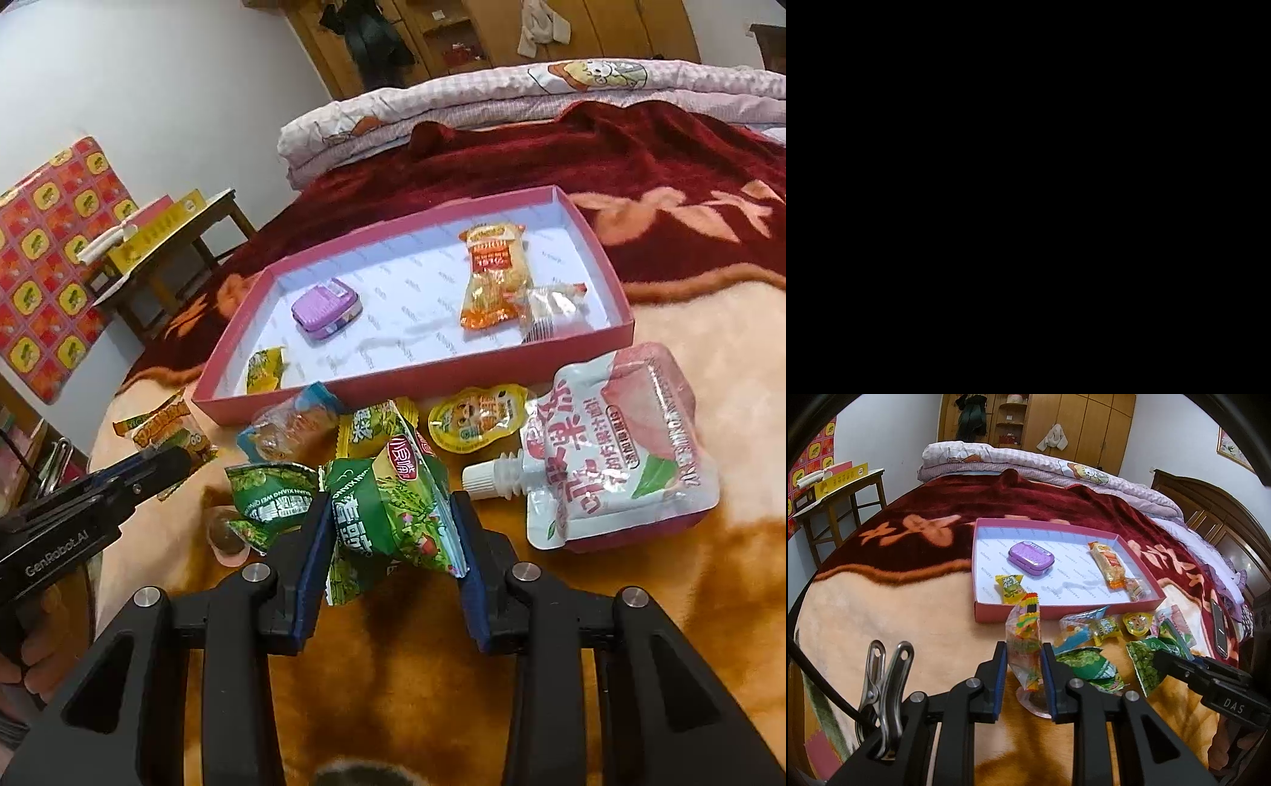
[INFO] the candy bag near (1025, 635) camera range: 11.0 cm.
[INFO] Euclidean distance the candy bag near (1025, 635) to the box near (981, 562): 16.0 cm.
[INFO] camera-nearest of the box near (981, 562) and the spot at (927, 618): The spot at (927, 618).
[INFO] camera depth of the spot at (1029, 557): 23.7 cm.
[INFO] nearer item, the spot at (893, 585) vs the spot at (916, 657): The spot at (916, 657).
